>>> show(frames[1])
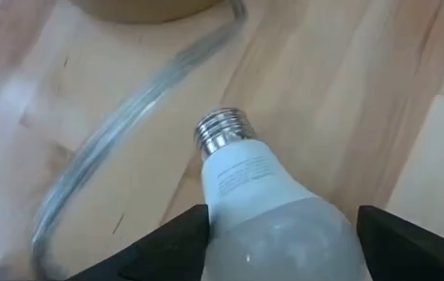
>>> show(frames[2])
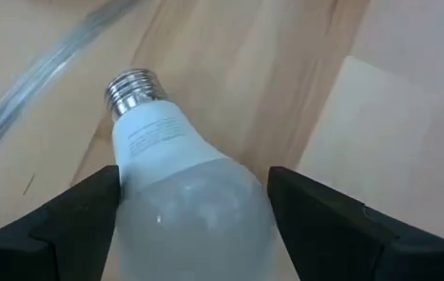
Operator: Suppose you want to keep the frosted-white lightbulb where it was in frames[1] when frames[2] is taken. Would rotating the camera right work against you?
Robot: yes
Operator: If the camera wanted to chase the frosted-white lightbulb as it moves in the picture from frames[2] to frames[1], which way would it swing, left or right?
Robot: right
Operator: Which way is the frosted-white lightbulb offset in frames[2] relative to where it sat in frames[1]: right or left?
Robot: left
